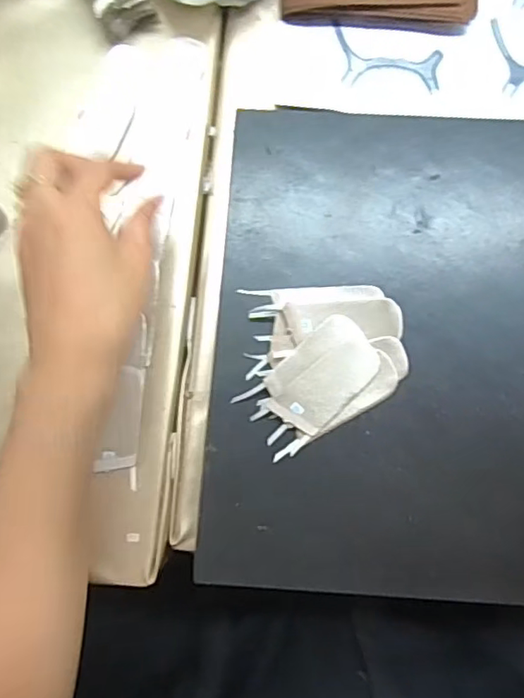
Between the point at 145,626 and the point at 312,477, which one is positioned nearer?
the point at 312,477

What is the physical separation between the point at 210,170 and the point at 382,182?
121 millimetres

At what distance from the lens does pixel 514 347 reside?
347mm

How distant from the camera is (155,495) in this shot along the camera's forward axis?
370mm

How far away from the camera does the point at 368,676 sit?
0.376m

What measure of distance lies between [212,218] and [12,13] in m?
0.207

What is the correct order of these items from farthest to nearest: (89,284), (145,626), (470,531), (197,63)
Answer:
(145,626) → (197,63) → (470,531) → (89,284)

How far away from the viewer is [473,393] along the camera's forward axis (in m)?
0.350

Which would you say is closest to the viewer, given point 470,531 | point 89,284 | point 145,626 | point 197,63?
point 89,284

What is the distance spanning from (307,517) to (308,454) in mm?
38

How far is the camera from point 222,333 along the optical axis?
361 mm

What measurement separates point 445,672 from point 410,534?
0.122 meters

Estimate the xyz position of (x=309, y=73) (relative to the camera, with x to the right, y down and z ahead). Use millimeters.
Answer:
(34, -196, 393)

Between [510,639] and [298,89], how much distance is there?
455 millimetres

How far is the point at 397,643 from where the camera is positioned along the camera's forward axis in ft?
1.294

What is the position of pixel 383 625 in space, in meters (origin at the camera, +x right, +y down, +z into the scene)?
(0.086, 0.195, 0.402)

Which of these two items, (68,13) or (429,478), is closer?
(429,478)

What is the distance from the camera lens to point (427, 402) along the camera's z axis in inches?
13.83

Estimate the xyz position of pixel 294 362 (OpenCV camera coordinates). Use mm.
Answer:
(20, 8, 340)

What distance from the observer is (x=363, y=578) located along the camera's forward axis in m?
0.341

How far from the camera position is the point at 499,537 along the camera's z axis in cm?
34.0

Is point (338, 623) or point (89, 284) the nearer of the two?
point (89, 284)
